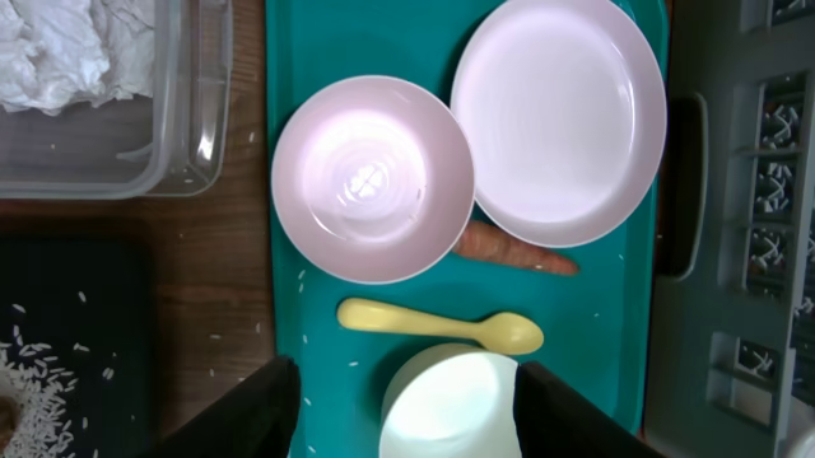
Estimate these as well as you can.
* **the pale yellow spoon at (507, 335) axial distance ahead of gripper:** 0.177 metres
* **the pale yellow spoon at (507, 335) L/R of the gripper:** right
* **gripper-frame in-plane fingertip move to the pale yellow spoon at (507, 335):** right 0.075 metres; down 0.138 metres
